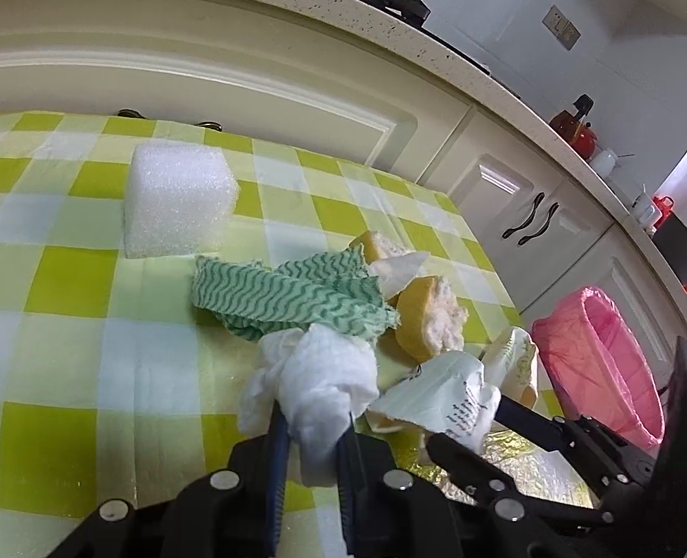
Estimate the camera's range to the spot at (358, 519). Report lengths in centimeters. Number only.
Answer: 6.6
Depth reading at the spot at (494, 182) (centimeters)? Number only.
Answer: 57.8
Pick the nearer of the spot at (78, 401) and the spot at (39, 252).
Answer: spot at (78, 401)
